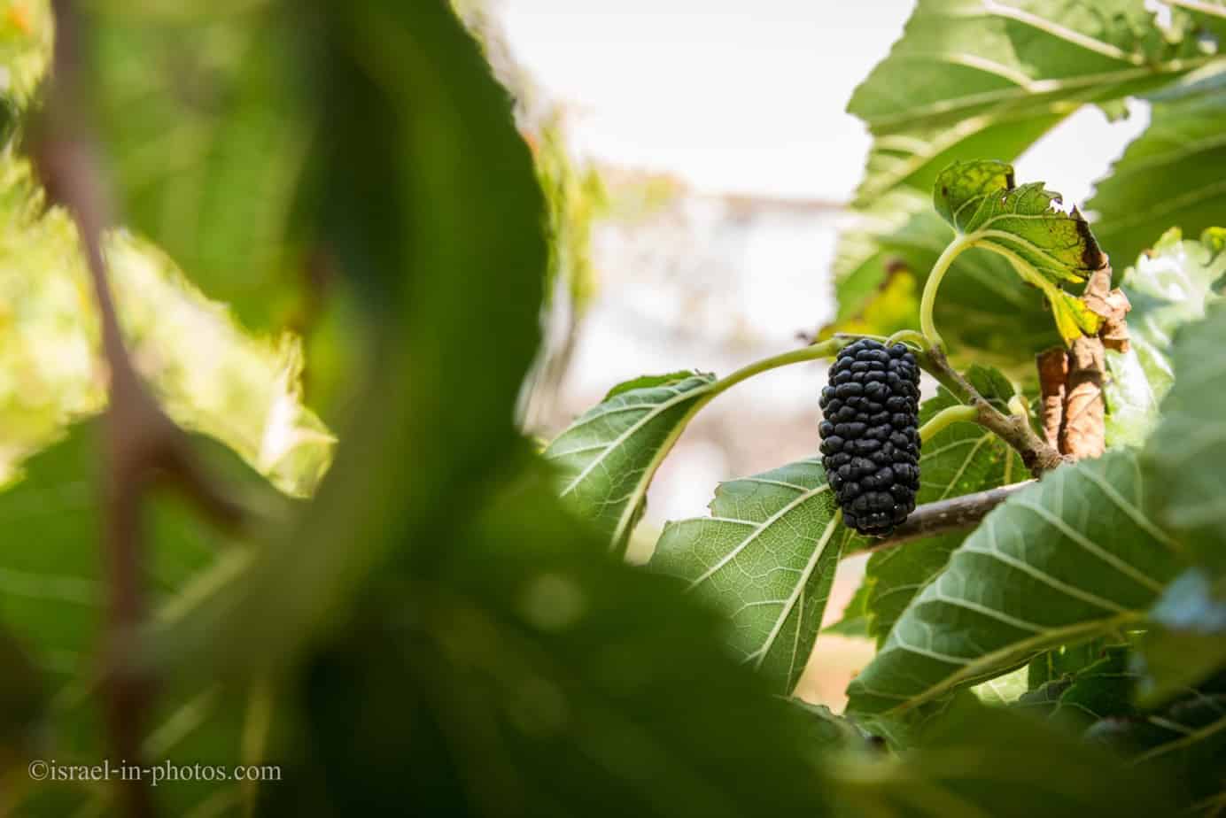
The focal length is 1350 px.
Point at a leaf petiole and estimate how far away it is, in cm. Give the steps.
Position in the image: (935, 285)
Edges: (925, 338), (958, 236)
Apparent size = √((958 − 925)² + (338 − 236)²) = 107 px
Physical size ≈ 1.6 cm
Distance = focal length × physical size ÷ apparent size = 1350 × 1.6 ÷ 107 = 20.2 cm
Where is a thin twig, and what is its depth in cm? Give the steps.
Position in the image: (948, 516)
Edges: (857, 552), (1034, 482)
Apparent size = √((1034 − 857)² + (552 − 482)²) = 190 px
Physical size ≈ 2.7 cm
Distance = focal length × physical size ÷ apparent size = 1350 × 2.7 ÷ 190 = 19.2 cm
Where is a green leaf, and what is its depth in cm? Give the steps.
Position in the image: (1027, 584)
Edges: (849, 706), (1146, 489)
Apparent size = √((1146 − 849)² + (706 − 489)²) = 368 px
Physical size ≈ 4.1 cm
Distance = focal length × physical size ÷ apparent size = 1350 × 4.1 ÷ 368 = 15.0 cm
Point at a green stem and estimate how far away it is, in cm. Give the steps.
Position in the image: (776, 364)
Edges: (698, 402), (852, 339)
Apparent size = √((852 − 698)² + (402 − 339)²) = 166 px
Physical size ≈ 2.4 cm
Distance = focal length × physical size ÷ apparent size = 1350 × 2.4 ÷ 166 = 19.5 cm
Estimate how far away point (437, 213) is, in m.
0.10
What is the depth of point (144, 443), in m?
0.10
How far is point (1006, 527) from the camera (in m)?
0.15
